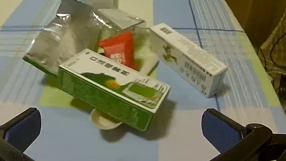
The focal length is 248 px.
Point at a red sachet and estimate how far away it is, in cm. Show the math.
Pixel: (119, 48)
Edge pixels: (103, 50), (134, 49)
Size in pixels = sqrt((134 - 103)**2 + (50 - 49)**2) = 31 px
Real size ~ 4.1 cm
Distance = focal length * real size / size in pixels = 248 * 4.1 / 31 = 32.8 cm
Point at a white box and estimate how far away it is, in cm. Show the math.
Pixel: (187, 62)
Edge pixels: (175, 71), (196, 43)
Size in pixels = sqrt((196 - 175)**2 + (71 - 43)**2) = 35 px
Real size ~ 4.7 cm
Distance = focal length * real size / size in pixels = 248 * 4.7 / 35 = 33.3 cm
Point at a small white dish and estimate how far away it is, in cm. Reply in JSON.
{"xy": [103, 121], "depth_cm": 25.6}
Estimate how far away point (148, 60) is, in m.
0.36
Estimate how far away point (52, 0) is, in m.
0.52
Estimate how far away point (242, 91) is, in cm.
29.6
